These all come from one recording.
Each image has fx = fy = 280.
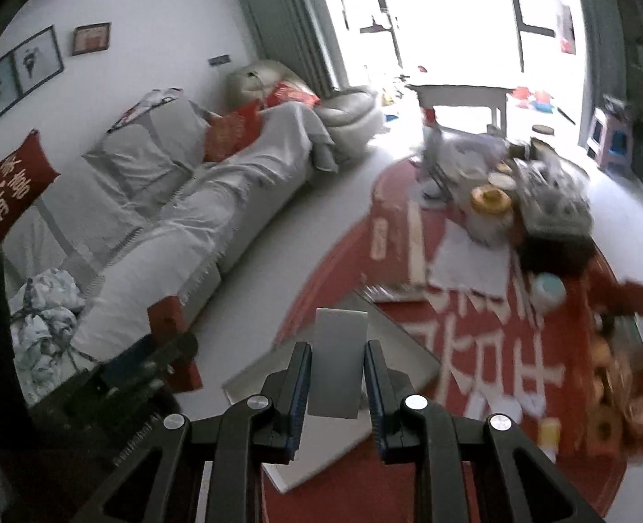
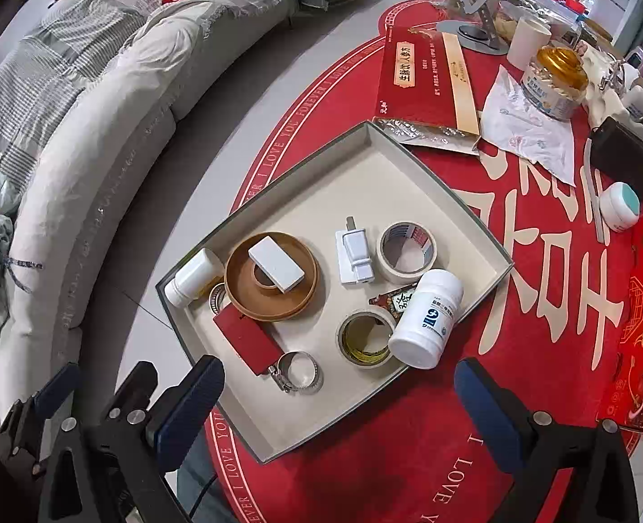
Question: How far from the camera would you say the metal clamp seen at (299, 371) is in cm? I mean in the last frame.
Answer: Roughly 23.4 centimeters

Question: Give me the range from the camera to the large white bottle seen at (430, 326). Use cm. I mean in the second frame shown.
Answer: Roughly 16.7 centimeters

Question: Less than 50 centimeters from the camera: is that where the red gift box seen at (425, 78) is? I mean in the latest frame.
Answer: Yes

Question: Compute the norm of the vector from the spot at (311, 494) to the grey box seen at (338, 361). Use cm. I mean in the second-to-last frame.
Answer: Roughly 30.9 centimeters

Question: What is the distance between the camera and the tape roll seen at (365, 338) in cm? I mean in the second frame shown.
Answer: Roughly 23.1 centimeters

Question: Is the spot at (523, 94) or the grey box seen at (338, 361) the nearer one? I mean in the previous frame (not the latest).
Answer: The grey box seen at (338, 361)

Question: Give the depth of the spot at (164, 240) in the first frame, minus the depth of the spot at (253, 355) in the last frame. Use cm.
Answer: 68.7 centimeters

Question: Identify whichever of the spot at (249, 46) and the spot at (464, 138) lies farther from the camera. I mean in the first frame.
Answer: The spot at (249, 46)

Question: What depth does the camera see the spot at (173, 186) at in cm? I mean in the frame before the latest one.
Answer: Roughly 132.4 centimeters

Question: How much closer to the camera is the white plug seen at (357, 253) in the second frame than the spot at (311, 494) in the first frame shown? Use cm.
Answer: 5.2 centimeters

